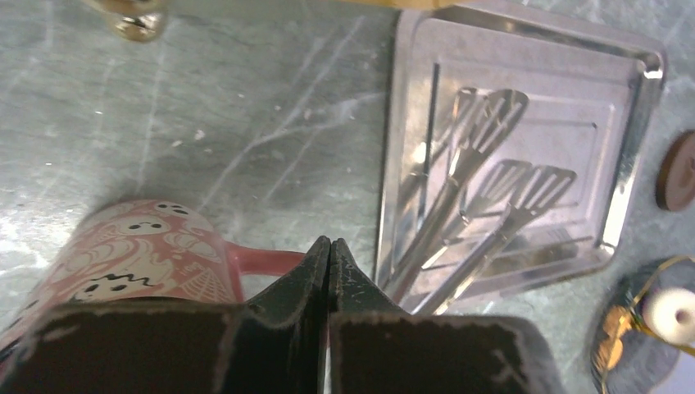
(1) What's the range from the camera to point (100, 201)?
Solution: 19.0cm
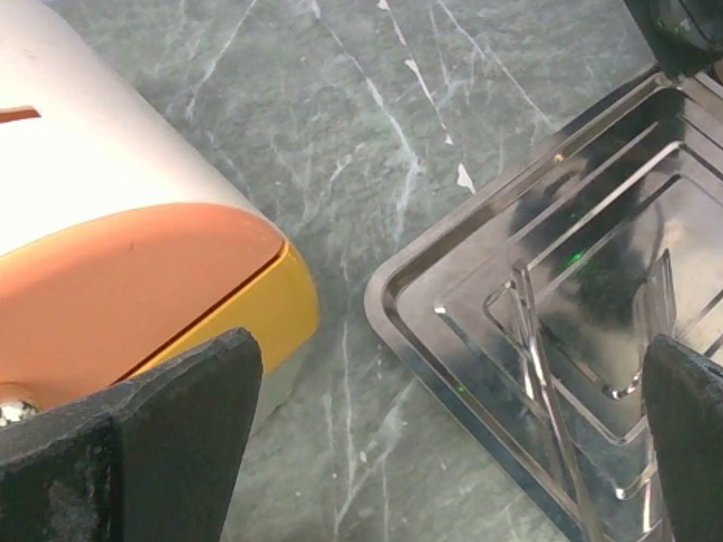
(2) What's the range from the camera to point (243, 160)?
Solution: 52.3cm
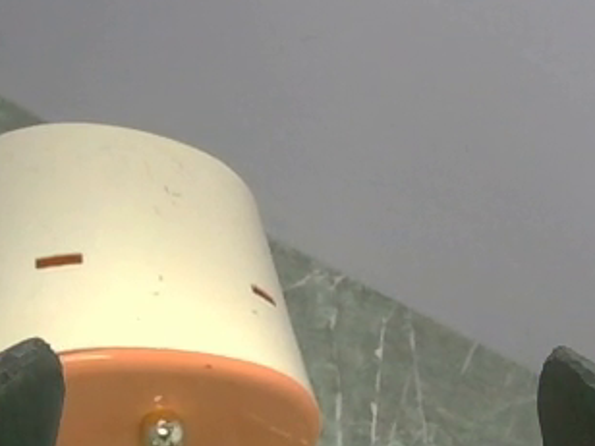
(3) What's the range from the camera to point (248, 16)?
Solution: 77.8cm
